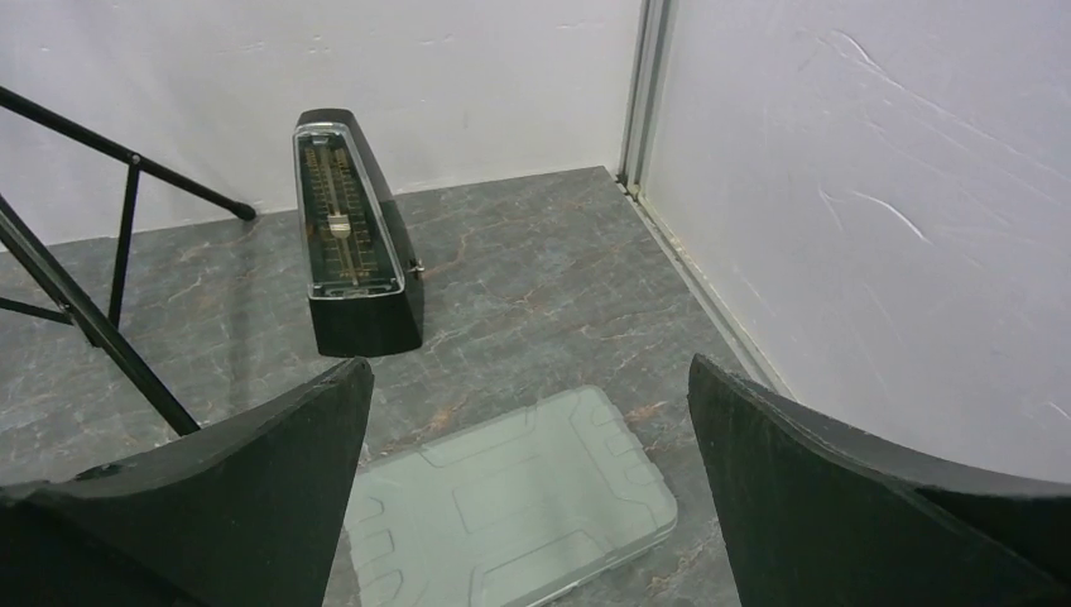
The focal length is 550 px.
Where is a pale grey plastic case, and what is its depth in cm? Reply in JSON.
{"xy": [500, 512], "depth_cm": 38.3}
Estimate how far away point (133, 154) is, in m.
0.469
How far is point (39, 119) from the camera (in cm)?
38.8
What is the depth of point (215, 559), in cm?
7.7
